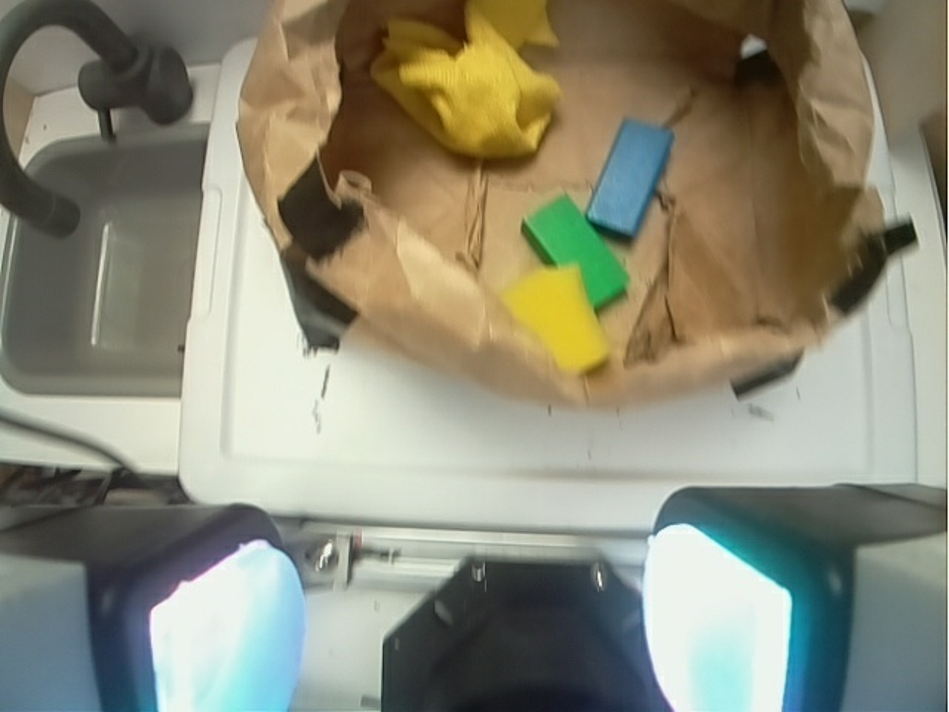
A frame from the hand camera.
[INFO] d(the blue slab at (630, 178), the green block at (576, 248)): 2 in
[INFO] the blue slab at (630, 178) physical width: 1 in
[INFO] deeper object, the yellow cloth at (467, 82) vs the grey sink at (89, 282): the grey sink
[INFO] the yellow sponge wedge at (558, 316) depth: 10 in
